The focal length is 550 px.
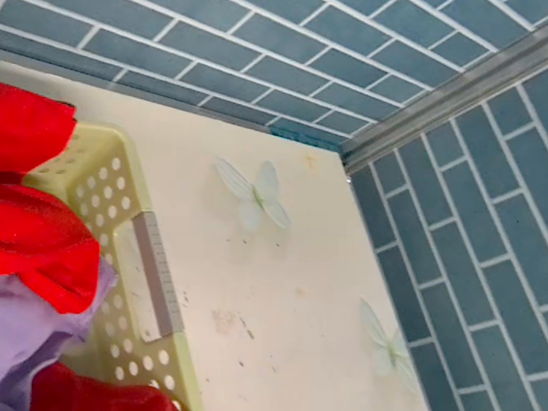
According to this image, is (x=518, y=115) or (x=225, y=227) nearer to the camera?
(x=225, y=227)

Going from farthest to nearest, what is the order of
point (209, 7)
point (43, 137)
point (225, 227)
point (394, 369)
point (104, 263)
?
point (394, 369) → point (225, 227) → point (209, 7) → point (104, 263) → point (43, 137)

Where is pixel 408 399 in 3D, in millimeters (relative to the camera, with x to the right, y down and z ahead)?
(147, 212, 735)

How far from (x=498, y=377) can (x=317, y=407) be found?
264 mm

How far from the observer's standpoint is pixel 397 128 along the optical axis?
32.68 inches

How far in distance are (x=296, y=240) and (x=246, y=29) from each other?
23.9 cm

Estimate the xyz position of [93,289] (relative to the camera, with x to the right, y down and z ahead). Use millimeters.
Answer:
(-120, 53, 351)

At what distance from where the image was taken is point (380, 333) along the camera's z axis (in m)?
0.741

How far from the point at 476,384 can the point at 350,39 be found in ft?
1.366

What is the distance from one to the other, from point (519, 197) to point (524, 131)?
73 mm

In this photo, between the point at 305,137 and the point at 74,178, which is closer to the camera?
the point at 74,178

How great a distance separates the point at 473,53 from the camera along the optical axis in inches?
29.67

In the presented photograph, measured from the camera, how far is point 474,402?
76.3cm

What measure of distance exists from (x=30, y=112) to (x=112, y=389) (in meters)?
0.172

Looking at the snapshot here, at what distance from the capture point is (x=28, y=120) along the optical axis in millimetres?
320

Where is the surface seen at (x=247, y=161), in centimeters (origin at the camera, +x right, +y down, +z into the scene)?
(-3.8, -4.9, 66.4)

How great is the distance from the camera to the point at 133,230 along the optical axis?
1.253ft

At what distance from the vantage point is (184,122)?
0.605 meters

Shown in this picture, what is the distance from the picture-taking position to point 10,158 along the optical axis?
328mm

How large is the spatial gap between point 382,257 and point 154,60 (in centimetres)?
43.7

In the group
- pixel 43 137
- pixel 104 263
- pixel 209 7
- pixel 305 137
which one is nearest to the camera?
pixel 43 137

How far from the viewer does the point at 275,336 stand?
58.1cm

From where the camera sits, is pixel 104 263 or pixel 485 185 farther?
pixel 485 185
